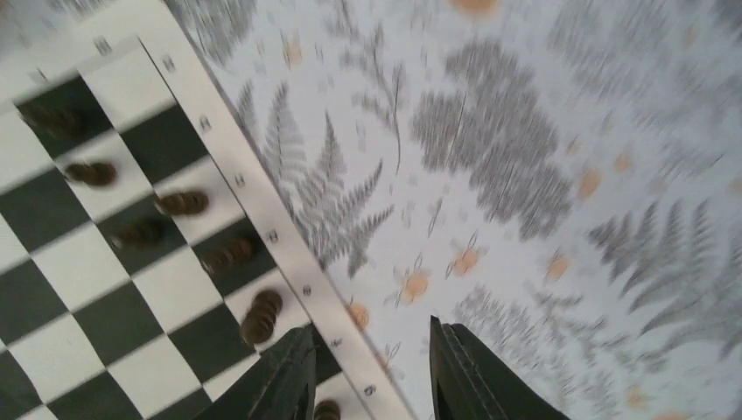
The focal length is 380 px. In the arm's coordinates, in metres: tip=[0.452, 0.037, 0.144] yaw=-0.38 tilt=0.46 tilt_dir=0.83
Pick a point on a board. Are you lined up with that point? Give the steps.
Board: at (124, 349)
Spot straight below the gripper: (345, 267)
Gap right in the image ≈ -0.126 m
Gap up in the image ≈ -0.043 m
Image right, in the arm's axes = (cos(yaw), sin(yaw)) = (cos(-0.38), sin(-0.38)) = (0.929, -0.371)
Image up, in the arm's axes = (-sin(yaw), cos(yaw)) = (0.371, 0.929)
Move = gap right · image right + gap up · image up = -0.126 · (0.929, -0.371) + (-0.043) · (0.371, 0.929) = (-0.133, 0.007) m
New position = tip + move = (0.452, 0.037) + (-0.133, 0.007) = (0.319, 0.044) m
Length of the move = √((-0.133)² + 0.007²) = 0.133 m
Lined up (within 0.02 m)? 0.133 ≥ 0.02, so no
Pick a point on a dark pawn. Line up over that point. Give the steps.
Dark pawn: at (258, 323)
Spot straight below the gripper: (345, 267)
Gap right in the image ≈ -0.044 m
Gap up in the image ≈ -0.017 m
Image right, in the arm's axes = (cos(yaw), sin(yaw)) = (cos(-0.38), sin(-0.38)) = (0.929, -0.371)
Image up, in the arm's axes = (-sin(yaw), cos(yaw)) = (0.371, 0.929)
Move = gap right · image right + gap up · image up = -0.044 · (0.929, -0.371) + (-0.017) · (0.371, 0.929) = (-0.047, 0.001) m
New position = tip + move = (0.452, 0.037) + (-0.047, 0.001) = (0.405, 0.038) m
Length of the move = √((-0.047)² + 0.001²) = 0.047 m
Lined up before moving (within 0.02 m)? 0.047 ≥ 0.02, so no
